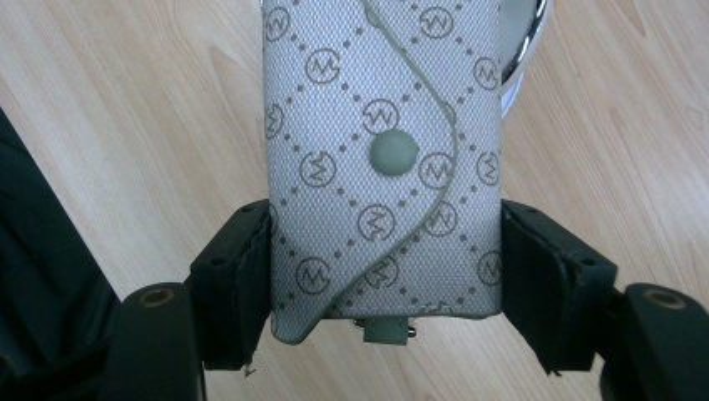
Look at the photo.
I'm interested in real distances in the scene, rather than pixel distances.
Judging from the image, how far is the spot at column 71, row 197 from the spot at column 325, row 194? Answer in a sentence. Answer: The distance is about 8.8 in.
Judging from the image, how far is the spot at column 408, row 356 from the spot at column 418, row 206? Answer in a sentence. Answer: The distance is about 7.8 in.
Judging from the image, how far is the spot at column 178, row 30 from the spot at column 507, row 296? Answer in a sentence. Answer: The distance is about 9.8 in.
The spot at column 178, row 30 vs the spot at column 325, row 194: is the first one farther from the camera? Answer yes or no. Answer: Yes
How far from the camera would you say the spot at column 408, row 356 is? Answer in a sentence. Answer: The spot at column 408, row 356 sits about 9.5 in away.
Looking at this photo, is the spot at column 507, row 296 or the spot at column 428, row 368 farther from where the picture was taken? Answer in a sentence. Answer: My answer is the spot at column 428, row 368.
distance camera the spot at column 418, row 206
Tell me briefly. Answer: Somewhere near 3.0 in.
